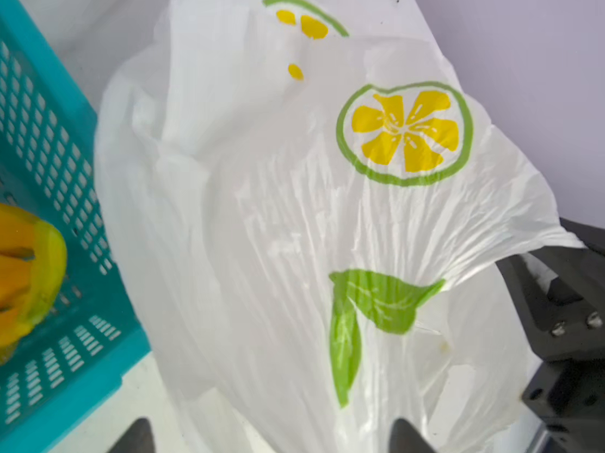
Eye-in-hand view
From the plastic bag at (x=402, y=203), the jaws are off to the left as seen in the photo.
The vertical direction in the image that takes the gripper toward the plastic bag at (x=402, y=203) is up.
